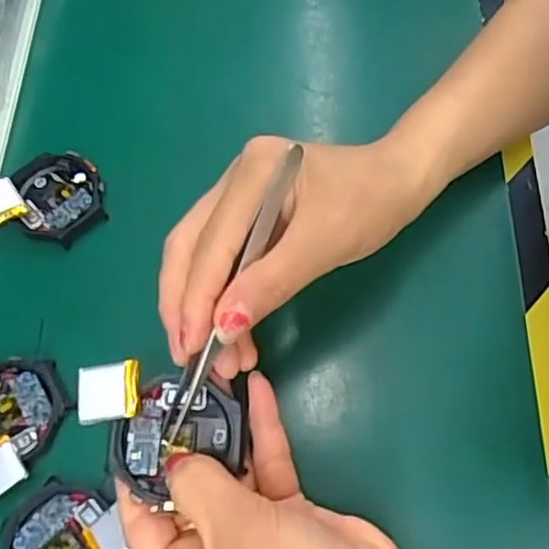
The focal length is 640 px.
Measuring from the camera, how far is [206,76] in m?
0.391

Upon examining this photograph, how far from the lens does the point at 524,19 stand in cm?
31.5

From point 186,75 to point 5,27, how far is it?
111 millimetres

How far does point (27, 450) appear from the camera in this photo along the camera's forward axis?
30.4cm

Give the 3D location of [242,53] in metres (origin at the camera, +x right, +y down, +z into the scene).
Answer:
(-0.020, -0.141, 0.395)

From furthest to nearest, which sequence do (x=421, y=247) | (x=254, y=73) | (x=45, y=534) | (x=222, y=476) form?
1. (x=254, y=73)
2. (x=421, y=247)
3. (x=45, y=534)
4. (x=222, y=476)

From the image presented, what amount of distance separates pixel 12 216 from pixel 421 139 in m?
0.214

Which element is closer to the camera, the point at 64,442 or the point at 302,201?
the point at 302,201

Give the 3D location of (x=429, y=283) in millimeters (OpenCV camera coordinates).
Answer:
(83, 4, 336)

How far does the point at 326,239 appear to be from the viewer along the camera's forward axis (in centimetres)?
24.4

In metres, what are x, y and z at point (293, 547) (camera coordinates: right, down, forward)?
(0.007, 0.088, 0.217)

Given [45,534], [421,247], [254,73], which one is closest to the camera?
[45,534]

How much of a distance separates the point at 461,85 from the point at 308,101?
10.2 centimetres

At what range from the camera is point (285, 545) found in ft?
0.712

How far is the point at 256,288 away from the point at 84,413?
0.275 feet

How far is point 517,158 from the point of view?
0.342 metres

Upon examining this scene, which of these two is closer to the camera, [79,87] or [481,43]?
[481,43]

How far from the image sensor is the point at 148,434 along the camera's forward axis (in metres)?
0.261

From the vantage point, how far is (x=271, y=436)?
260 millimetres

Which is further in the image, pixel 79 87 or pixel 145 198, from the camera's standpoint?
pixel 79 87

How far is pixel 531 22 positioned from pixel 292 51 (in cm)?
14.4

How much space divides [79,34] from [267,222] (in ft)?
0.847

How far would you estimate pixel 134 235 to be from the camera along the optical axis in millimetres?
358
